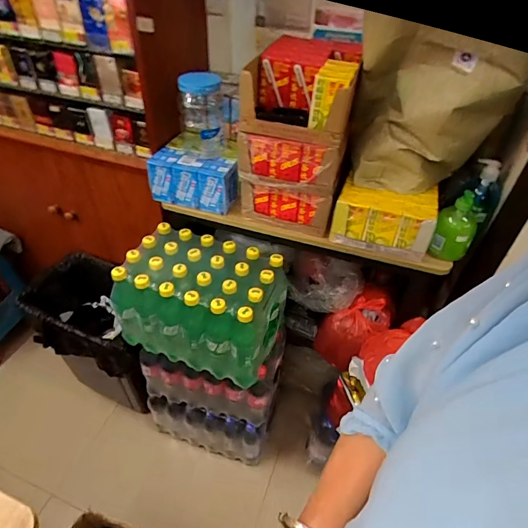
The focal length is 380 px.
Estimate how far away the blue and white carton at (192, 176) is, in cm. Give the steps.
Edges: (147, 172), (238, 189)
Physical size ≈ 22.4 cm
Apparent size = √((238 − 147)² + (189 − 172)²) = 93 px
Distance = focal length × physical size ÷ apparent size = 380 × 22.4 ÷ 93 = 91.5 cm
